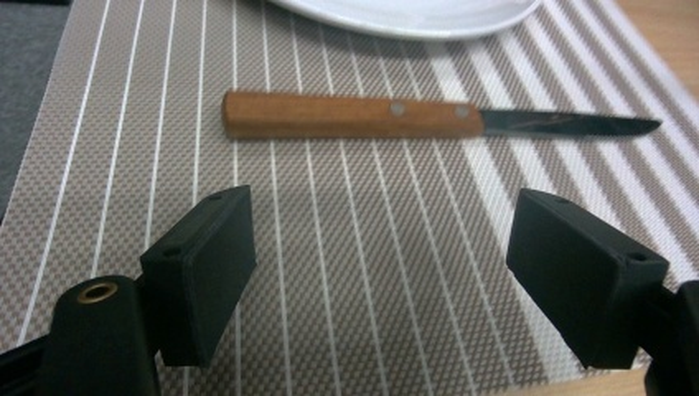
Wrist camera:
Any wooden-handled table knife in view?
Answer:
Yes.
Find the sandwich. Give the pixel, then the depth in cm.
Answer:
The camera can't see the sandwich from here.
